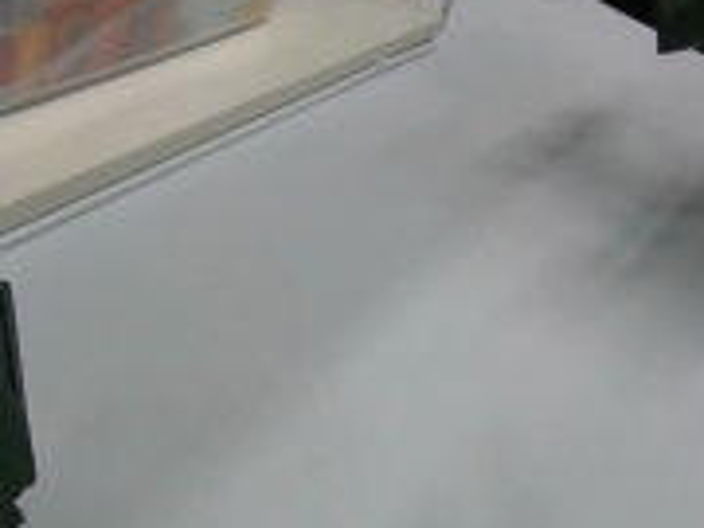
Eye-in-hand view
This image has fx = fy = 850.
What's the distance to pixel column 119, row 127 from the camera position? In meters, please.

0.265 meters

Estimate the distance that separates pixel column 248, row 48 and pixel column 64, row 131. In meters, please.

0.098 meters

Need depth of pixel column 138, row 510 from the camera. In meters, please.

0.181 meters

What distance separates pixel column 471, row 127 from the camera? In meters, please.

0.364 meters

Please tell me the depth of pixel column 318, row 440 as seen from the camera. In meters, please.

0.210 meters

Pixel column 64, row 131 — depth? In meters, please.

0.256 meters

whats closer to the camera pixel column 248, row 48 or pixel column 314, row 502

Pixel column 314, row 502

